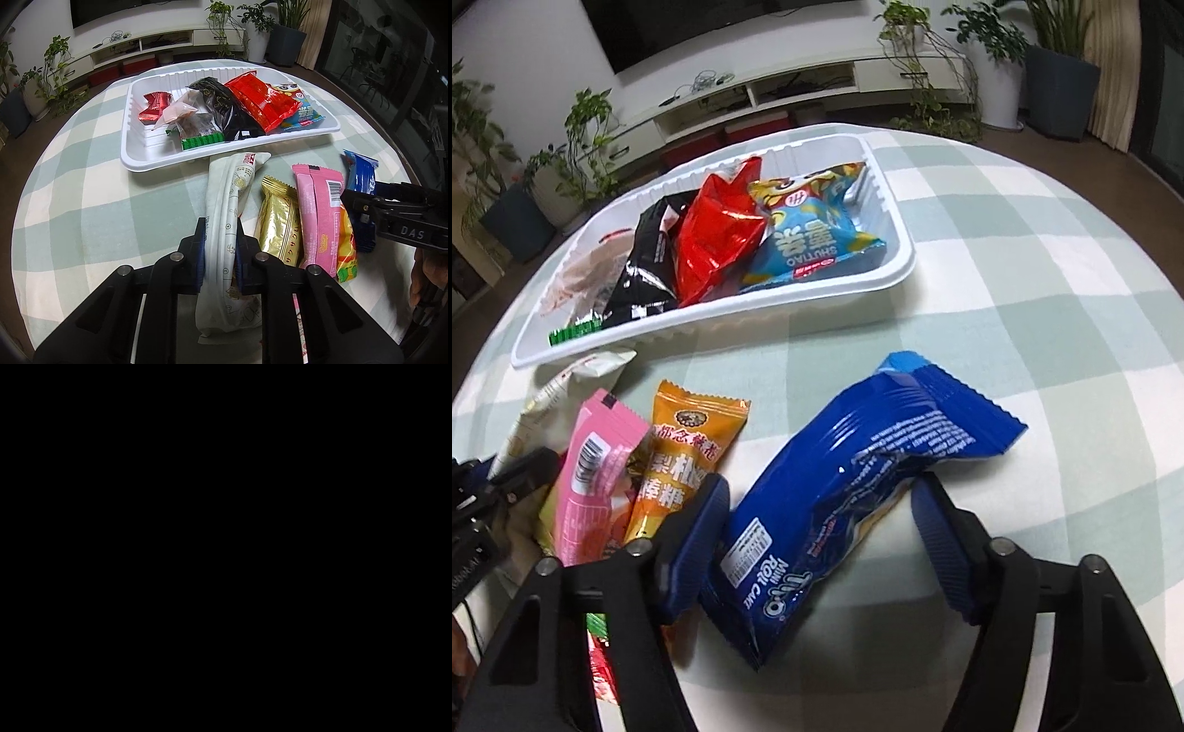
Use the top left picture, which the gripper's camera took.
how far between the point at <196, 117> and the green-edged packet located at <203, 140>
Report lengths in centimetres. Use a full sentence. Measured in 3D, the distance from the point at <196, 117> to the green-edged packet located at <203, 140> is 3.8 cm.
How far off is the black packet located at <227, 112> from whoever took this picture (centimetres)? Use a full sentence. The black packet located at <227, 112> lies at roughly 17.4 cm from the camera.
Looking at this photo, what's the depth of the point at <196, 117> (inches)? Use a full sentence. The camera sees the point at <196, 117> at a depth of 6.9 in.
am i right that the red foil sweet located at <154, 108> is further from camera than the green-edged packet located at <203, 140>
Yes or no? yes
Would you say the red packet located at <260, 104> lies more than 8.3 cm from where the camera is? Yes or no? yes
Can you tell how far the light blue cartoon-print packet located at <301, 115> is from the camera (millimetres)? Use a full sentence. The light blue cartoon-print packet located at <301, 115> is at a depth of 198 mm.
